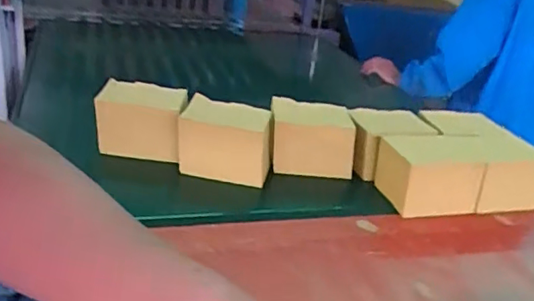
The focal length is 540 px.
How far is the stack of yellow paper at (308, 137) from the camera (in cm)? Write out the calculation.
Endpoints: (272, 138), (355, 137)
Physical size ≈ 17.0 cm
Apparent size = √((355 − 272)² + (138 − 137)²) = 83 px
Distance = focal length × physical size ÷ apparent size = 540 × 17.0 ÷ 83 = 110.6 cm
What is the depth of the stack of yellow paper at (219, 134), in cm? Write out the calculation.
Endpoints: (195, 93), (261, 187)
Physical size ≈ 23.0 cm
Apparent size = √((261 − 195)² + (187 − 93)²) = 115 px
Distance = focal length × physical size ÷ apparent size = 540 × 23.0 ÷ 115 = 108.0 cm
